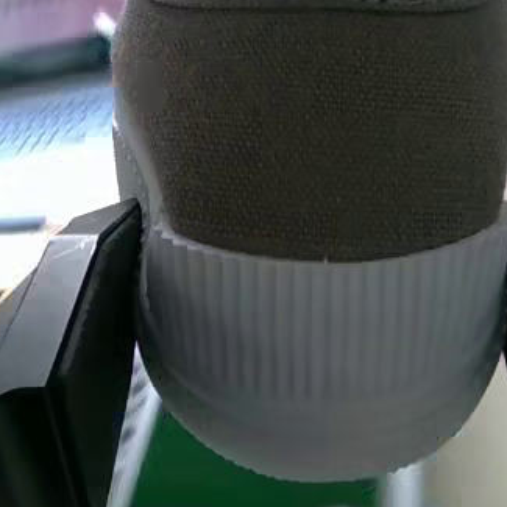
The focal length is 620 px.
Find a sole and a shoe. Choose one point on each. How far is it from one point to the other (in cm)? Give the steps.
Sole: pixel (309, 370), depth ≈ 7.7 cm
Shoe: pixel (315, 39), depth ≈ 7.3 cm
Offset in the image plane ≈ 4.0 cm
Depth offset = 7.7 - 7.3 = 0.4 cm
Total distance = √(offset in the image plane² + depth offset²) = √(4.0² + 0.4²) = 4.0 cm
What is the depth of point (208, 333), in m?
0.079
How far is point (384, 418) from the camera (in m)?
0.080
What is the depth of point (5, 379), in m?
0.062
